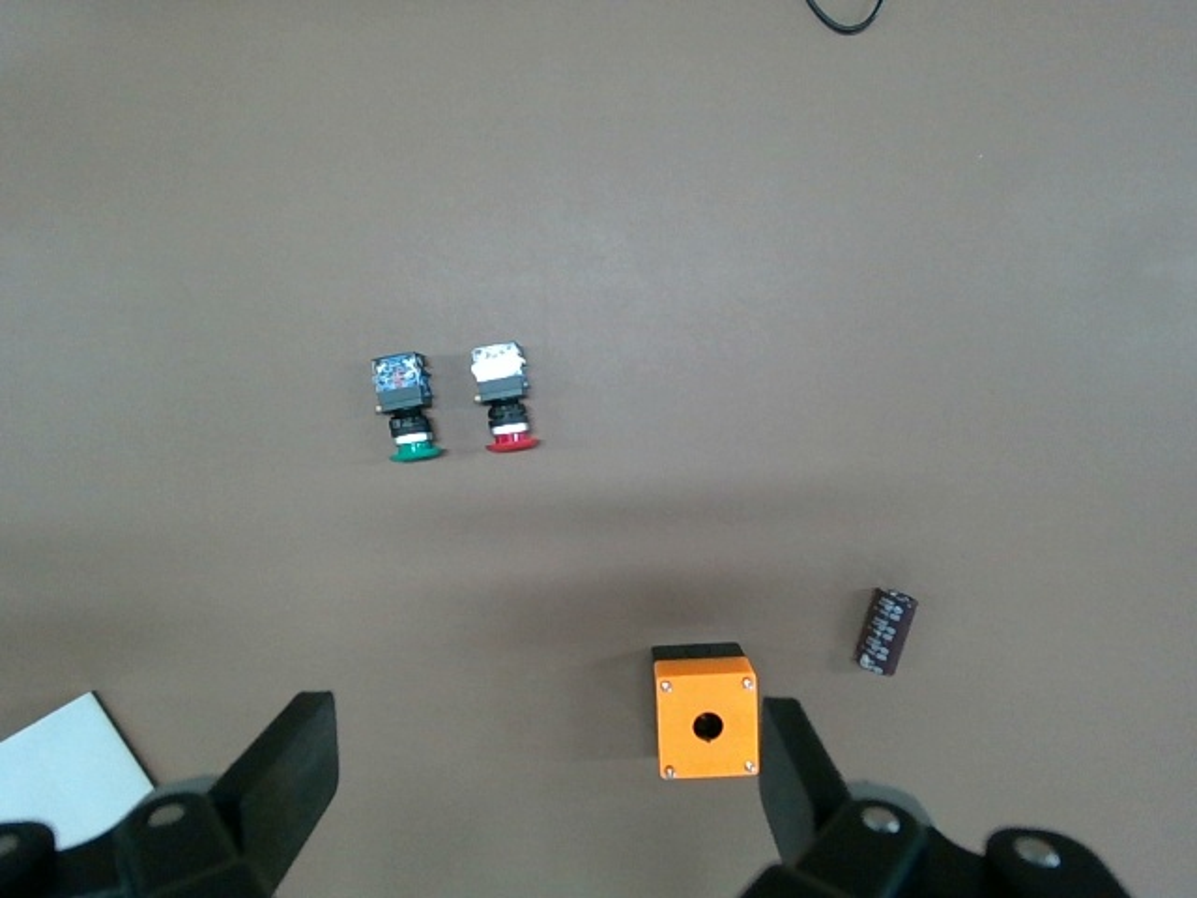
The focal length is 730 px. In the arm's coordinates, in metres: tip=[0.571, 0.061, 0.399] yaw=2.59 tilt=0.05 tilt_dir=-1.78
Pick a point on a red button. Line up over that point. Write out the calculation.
Red button: at (505, 395)
Where the gripper would land: (593, 492)
Offset right in the picture: about -0.062 m
Offset up in the picture: about 0.077 m
Picture right, in the arm's axes = (cos(yaw), sin(yaw)) = (cos(2.59), sin(2.59)) = (-0.852, 0.524)
Picture up, in the arm's axes = (-sin(yaw), cos(yaw)) = (-0.524, -0.852)
Move = offset right * picture right + offset up * picture up = -0.062 * (-0.852, 0.524) + 0.077 * (-0.524, -0.852) = (0.012, -0.098) m
New position = tip + move = (0.571, 0.061) + (0.012, -0.098) = (0.583, -0.037) m
Length of the move = sqrt(0.012^2 + (-0.098)^2) = 0.099 m
Lined up to begin with (within 0.02 m)? 0.099 >= 0.02, so no
